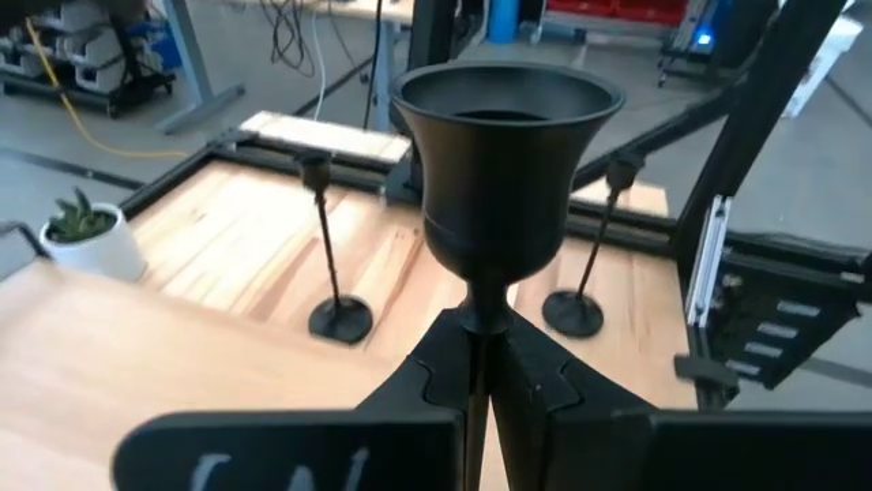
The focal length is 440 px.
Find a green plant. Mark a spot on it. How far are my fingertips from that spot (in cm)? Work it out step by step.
Where the fingertips would meet: at (480, 327), depth ≈ 11.0 cm
Green plant: at (83, 222), depth ≈ 46.8 cm
Ahead = object depth − fingertip depth = 46.8 − 11.0 = 35.8 cm
Right of the fingertips ≈ -39.2 cm
Down from the fingertips ≈ -4.8 cm
Total distance = √(ahead² + right² + down²) = √(35.8² + (-39.2)² + (-4.8)²) = 53.3 cm
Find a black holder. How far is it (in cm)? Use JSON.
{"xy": [341, 321], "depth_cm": 47.7}
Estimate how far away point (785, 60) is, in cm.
41.5
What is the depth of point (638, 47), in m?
4.238
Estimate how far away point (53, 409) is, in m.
0.244
